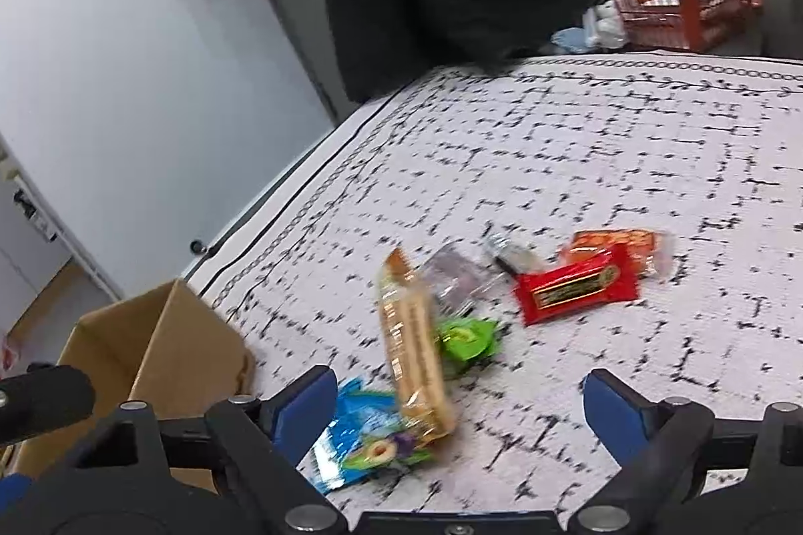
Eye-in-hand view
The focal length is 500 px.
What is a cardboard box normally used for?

Storing or carrying things

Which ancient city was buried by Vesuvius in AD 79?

Pompeii was buried by the eruption of Mount Vesuvius in AD 79.

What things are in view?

There are several wrapped snacks, a patterned cloth, an open cardboard box, a red basket and black gripper jaws with blue pads.

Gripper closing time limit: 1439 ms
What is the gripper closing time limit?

The gripper closing time limit is 1439 ms.

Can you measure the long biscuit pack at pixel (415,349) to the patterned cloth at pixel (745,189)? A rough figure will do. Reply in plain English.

The distance separating the long biscuit pack at pixel (415,349) and the patterned cloth at pixel (745,189) is roughly 9 inches.

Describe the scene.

A gripper is held over a table covered with a white cloth that has black markings. Small wrapped snacks in various colours are scattered in the middle, with an open cardboard box on the left. A pale panel and a red basket can be seen in the background.

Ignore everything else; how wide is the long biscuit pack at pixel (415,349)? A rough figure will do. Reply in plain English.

The span of the long biscuit pack at pixel (415,349) from edge to edge is 1 inch.

